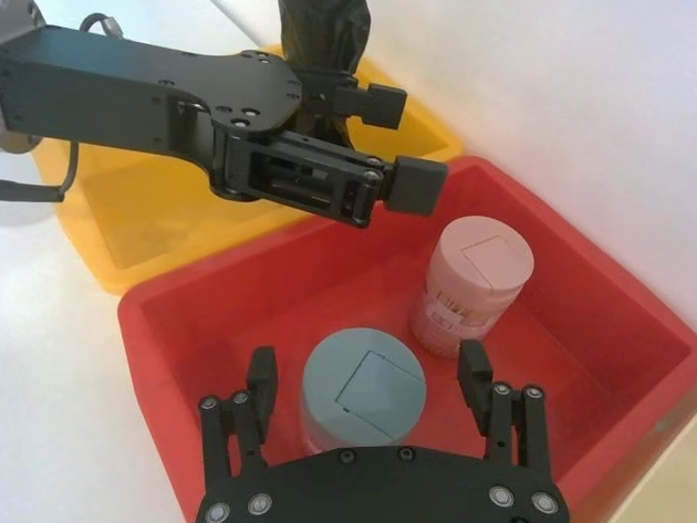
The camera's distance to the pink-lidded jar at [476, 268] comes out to 21.6 cm.
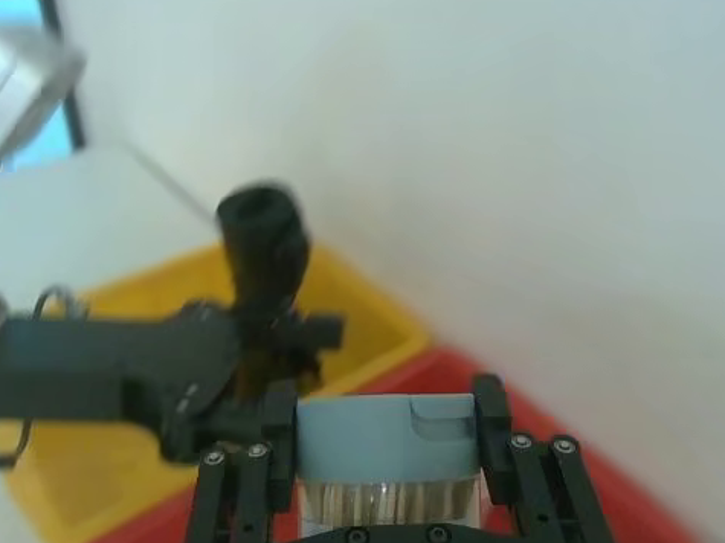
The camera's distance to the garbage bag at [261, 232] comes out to 32.2 cm.
